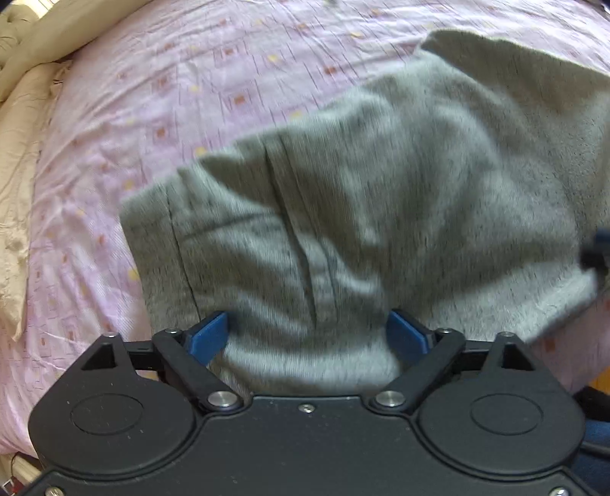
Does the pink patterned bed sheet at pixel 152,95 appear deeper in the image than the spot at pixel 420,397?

yep

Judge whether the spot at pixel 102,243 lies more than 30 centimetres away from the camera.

nope

